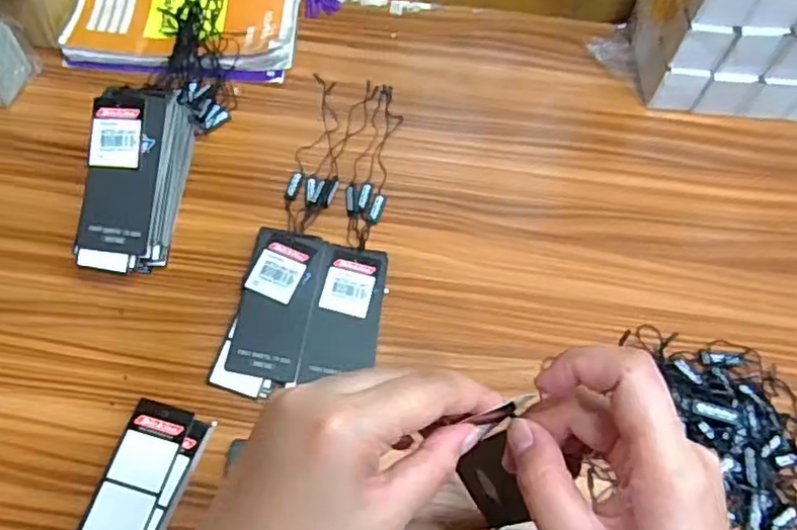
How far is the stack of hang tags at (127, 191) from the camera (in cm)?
47.5
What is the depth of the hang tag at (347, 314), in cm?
46.8
